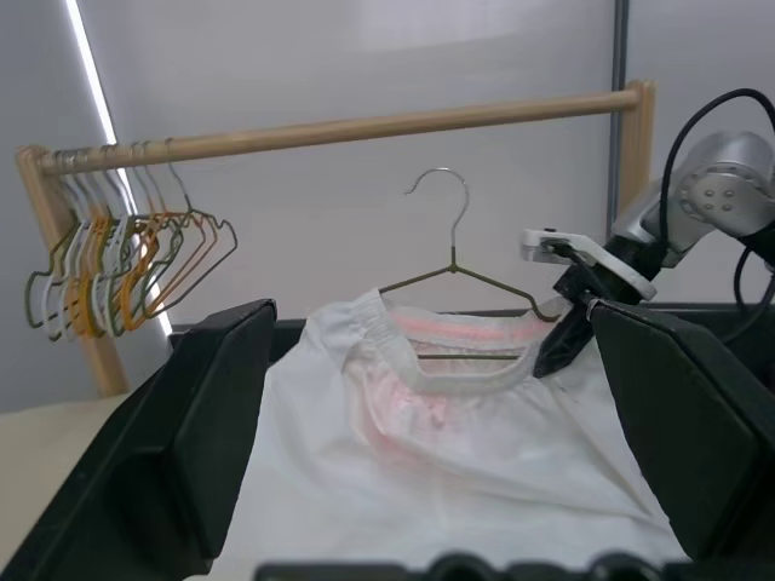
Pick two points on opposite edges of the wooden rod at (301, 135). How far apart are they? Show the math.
True size ~ 74.0 cm
Edge pixels: (41, 164), (638, 98)
Size in the image = sqrt((638 - 41)**2 + (164 - 98)**2) = 601 px
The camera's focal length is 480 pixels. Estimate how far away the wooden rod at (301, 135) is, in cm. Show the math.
Distance = focal length * true size / size in the image = 480 * 74.0 / 601 = 59.1 cm
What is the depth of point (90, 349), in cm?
66.1
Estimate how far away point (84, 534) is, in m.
0.053
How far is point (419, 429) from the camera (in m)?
0.412
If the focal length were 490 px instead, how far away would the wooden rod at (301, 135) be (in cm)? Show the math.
Distance = focal length * true size / size in the image = 490 * 74.0 / 601 = 60.3 cm
